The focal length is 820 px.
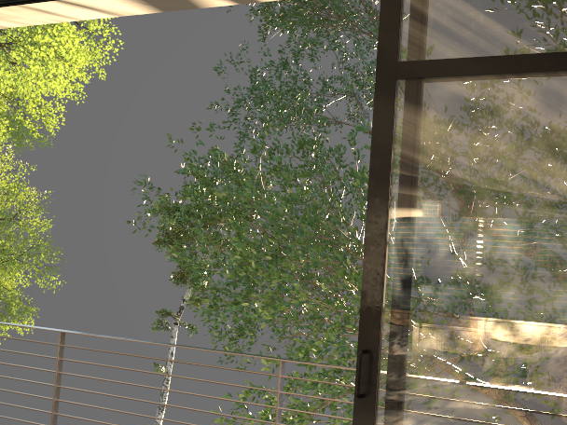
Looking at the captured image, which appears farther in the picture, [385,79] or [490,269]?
[385,79]

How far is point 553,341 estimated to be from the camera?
256 cm

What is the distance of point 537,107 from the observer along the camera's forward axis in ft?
8.72

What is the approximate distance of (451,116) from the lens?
9.31ft

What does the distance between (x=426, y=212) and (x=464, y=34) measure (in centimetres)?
65

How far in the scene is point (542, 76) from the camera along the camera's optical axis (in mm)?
2657

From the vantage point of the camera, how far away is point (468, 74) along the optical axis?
2807 millimetres

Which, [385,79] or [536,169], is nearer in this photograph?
[536,169]

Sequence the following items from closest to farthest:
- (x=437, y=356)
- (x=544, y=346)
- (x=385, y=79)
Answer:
1. (x=544, y=346)
2. (x=437, y=356)
3. (x=385, y=79)

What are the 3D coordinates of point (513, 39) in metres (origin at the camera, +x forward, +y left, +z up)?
(2.73, -0.78, 0.59)

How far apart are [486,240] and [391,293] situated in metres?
0.40

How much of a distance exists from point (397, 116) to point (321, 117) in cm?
765

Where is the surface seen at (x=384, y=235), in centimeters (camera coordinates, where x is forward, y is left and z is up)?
(295, -36, -8)

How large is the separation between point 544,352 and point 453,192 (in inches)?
24.6

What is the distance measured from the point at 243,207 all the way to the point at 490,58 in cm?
2163

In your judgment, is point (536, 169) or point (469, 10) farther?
point (469, 10)

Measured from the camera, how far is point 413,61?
2.94 metres

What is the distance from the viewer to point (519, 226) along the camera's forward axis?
2.66 meters

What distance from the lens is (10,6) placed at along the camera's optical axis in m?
4.59

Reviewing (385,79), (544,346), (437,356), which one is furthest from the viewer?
(385,79)

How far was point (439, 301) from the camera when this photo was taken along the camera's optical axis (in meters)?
2.81

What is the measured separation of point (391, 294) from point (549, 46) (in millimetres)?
1025

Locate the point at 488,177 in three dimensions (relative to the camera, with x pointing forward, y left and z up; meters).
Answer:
(2.74, -0.69, 0.12)
